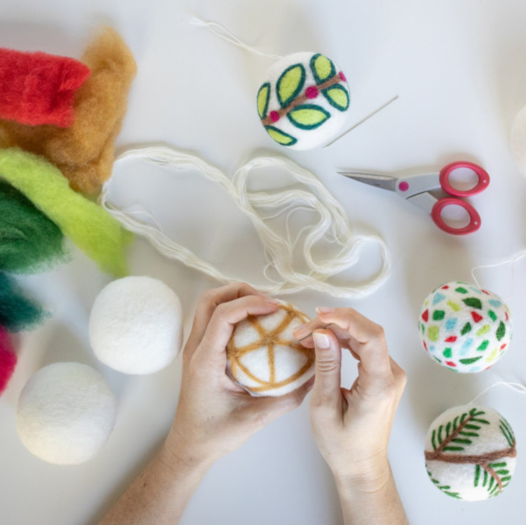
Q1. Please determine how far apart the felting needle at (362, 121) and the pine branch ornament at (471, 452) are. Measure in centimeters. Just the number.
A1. 25

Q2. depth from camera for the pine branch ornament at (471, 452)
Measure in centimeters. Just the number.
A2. 56

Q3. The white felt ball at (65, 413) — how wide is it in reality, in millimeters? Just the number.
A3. 69

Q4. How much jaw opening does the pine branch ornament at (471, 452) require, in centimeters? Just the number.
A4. 6

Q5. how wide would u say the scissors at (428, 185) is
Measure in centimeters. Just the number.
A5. 4

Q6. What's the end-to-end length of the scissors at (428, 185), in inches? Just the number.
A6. 4

